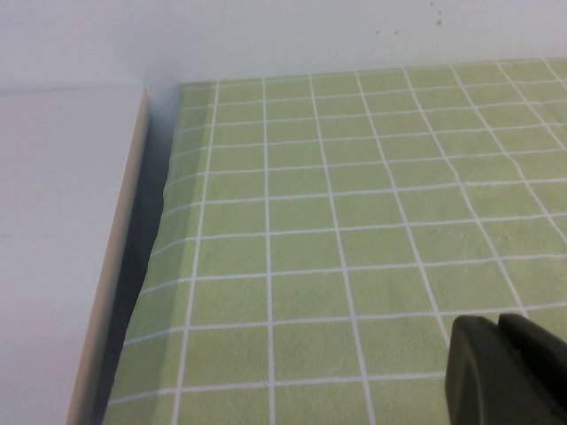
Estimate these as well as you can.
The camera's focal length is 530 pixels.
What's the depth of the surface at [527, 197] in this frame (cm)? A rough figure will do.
Its depth is about 39 centimetres.

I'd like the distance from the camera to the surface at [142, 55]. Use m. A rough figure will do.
Depth: 0.58 metres.

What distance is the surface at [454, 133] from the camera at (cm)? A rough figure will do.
Around 47 centimetres.

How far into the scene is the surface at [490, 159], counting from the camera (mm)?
It's roughly 435 millimetres from the lens.

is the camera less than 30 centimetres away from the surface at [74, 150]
No

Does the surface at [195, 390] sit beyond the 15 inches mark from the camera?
No

